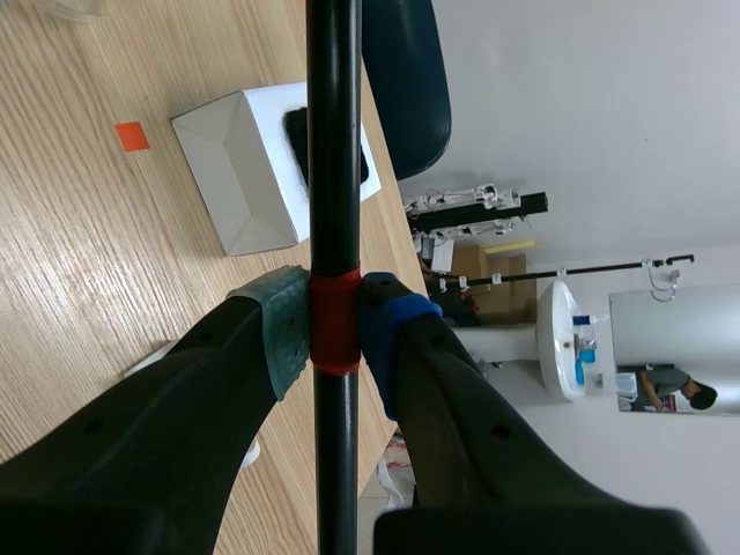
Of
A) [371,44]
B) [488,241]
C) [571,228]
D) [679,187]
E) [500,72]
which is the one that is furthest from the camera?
[488,241]

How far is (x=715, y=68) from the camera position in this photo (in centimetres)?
132.3

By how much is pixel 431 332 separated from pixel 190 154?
31.2cm

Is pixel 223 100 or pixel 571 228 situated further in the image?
pixel 571 228

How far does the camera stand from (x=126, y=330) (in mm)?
296

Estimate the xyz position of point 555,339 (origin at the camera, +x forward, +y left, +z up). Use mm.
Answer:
(2053, -811, -292)

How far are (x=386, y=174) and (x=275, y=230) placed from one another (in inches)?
13.07

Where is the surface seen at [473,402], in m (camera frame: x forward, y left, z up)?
(0.071, -0.015, -0.020)

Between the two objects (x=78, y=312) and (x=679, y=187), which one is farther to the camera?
(x=679, y=187)

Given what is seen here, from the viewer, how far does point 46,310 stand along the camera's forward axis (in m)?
0.256

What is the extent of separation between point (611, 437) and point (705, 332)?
659mm

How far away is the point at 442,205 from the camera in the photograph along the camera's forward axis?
192.5 centimetres

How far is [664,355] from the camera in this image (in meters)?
2.139

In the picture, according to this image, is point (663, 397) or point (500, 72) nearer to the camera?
point (500, 72)

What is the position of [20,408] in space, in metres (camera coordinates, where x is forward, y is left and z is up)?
(0.241, 0.193, -0.072)

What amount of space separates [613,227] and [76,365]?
2.181m

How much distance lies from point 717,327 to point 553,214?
92.2 cm

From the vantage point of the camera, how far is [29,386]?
0.245 m

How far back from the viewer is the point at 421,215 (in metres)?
2.018

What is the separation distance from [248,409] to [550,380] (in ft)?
7.297

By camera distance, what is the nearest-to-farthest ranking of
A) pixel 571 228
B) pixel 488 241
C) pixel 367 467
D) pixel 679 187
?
1. pixel 367 467
2. pixel 679 187
3. pixel 571 228
4. pixel 488 241

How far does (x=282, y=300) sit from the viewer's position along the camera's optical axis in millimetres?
107

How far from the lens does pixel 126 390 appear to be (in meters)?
0.069
